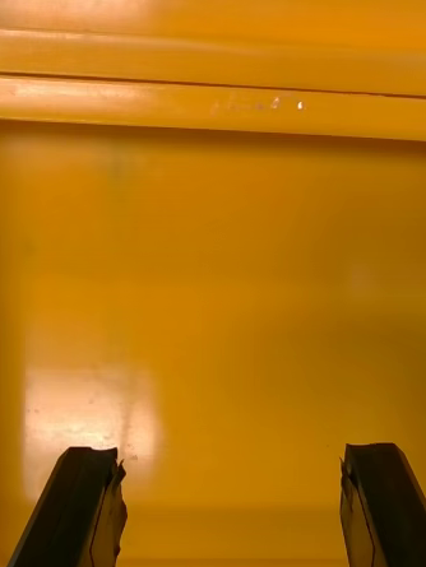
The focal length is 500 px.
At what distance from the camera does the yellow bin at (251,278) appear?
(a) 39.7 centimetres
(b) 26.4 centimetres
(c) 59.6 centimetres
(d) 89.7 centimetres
b
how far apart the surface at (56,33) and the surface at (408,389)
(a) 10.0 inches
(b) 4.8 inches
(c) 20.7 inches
a
